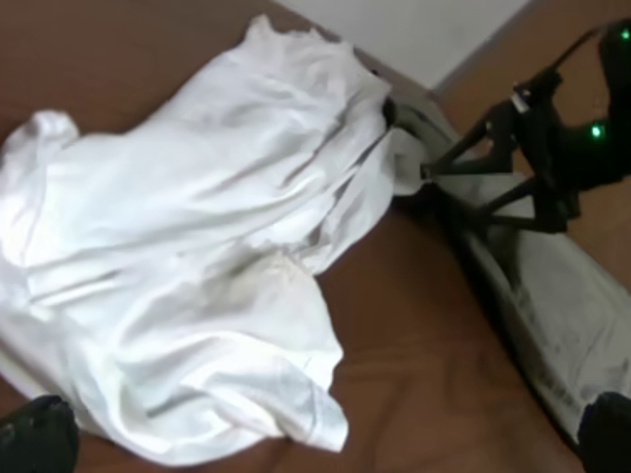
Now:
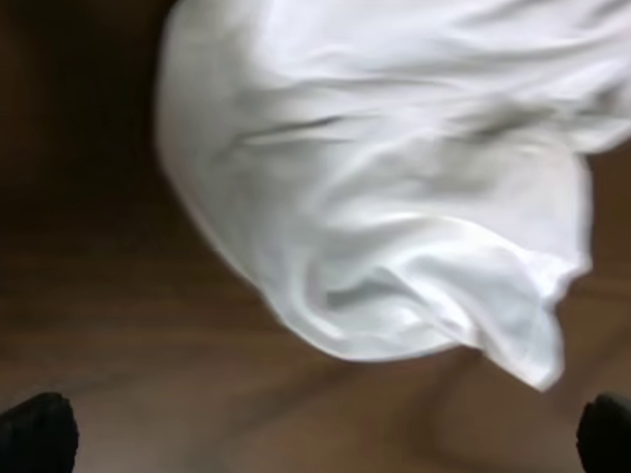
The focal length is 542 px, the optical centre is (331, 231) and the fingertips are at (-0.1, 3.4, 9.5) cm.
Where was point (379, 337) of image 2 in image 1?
[199, 442]
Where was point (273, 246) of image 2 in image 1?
[88, 375]
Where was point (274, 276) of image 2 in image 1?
[95, 398]
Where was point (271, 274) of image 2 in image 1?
[92, 396]
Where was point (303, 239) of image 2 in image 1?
[112, 369]
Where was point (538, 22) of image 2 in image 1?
[251, 188]
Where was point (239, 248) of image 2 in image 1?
[56, 380]
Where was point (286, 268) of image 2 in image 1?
[103, 391]
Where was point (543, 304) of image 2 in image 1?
[322, 389]
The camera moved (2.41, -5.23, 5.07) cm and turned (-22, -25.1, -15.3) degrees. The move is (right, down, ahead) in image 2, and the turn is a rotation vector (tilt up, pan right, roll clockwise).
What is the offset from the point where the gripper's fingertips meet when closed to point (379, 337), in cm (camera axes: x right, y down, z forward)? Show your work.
In image 1: (199, 442)
Lens distortion: small
Corrected for the turn = (199, 442) rotated by (22, 25.1, 15.3) degrees = (421, 214)
Disparity in y = 214 - 337 = -123 px
Pixels from centre = 214 - 231 = -17 px
Depth = (focal length * move down - pixels from centre * move ahead) / disparity = (542 * (-5.23) - (-17) * 5.07) / (-123) = (-2834.66 - (-86.19)) / (-123) = -2748.47 / (-123) = 22.3 cm
Right of the camera = (x - centre x) * depth / focal length = (379 - 331) * 22.3 / 542 = 2.0 cm
Down from the camera = (y - centre y) * depth / focal length = (337 - 231) * 22.3 / 542 = 4.4 cm
Offset = (right, down, depth) - fingertips = (2.0, 4.4, 22.3) - (-0.1, 3.4, 9.5) = (2.1, 1.0, 12.8) cm
Would closing now pinch that exact spot? no
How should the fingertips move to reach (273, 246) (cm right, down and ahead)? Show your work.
In image 1: (88, 375)
Lens distortion: small
Corrected for the turn = (88, 375) rotated by (22, 25.1, 15.3) degrees = (342, 127)
Disparity in y = 127 - 246 = -119 px
Pixels from centre = 127 - 231 = -104 px
Depth = (focal length * move down - pixels from centre * move ahead) / disparity = (542 * (-5.23) - (-104) * 5.07) / (-119) = (-2834.66 - (-527.28)) / (-119) = -2307.38 / (-119) = 19.4 cm
Right of the camera = (x - centre x) * depth / focal length = (273 - 331) * 19.4 / 542 = -2.1 cm
Down from the camera = (y - centre y) * depth / focal length = (246 - 231) * 19.4 / 542 = 0.5 cm
Offset = (right, down, depth) - fingertips = (-2.1, 0.5, 19.4) - (-0.1, 3.4, 9.5) = (-2.0, -2.9, 9.9) cm
Would closing now pinch that exact spot? no
